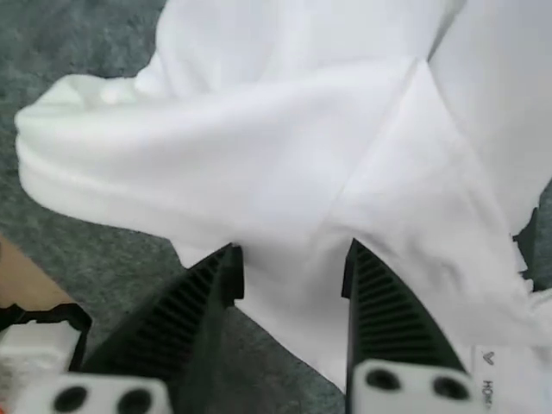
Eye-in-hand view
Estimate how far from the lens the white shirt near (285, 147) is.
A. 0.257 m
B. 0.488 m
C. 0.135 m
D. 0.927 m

C

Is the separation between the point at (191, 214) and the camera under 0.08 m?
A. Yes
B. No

B

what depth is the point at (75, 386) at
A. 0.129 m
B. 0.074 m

B

